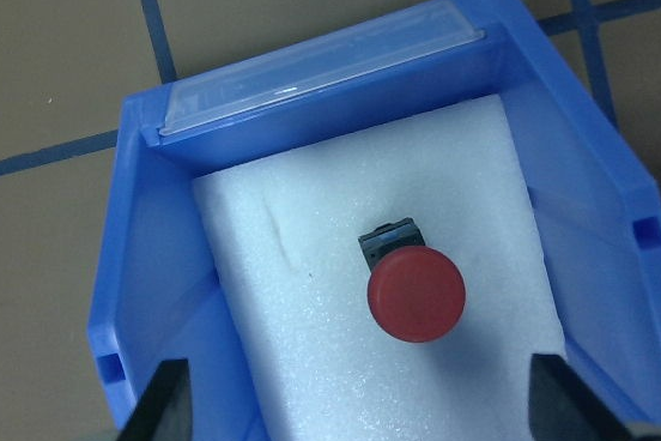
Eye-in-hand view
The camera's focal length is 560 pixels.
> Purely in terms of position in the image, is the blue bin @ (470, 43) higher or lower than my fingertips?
higher
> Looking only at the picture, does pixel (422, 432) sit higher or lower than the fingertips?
lower
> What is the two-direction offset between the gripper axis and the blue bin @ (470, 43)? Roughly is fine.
right by 6 centimetres, then up by 10 centimetres
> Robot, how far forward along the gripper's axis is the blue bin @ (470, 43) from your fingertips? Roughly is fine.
10 centimetres
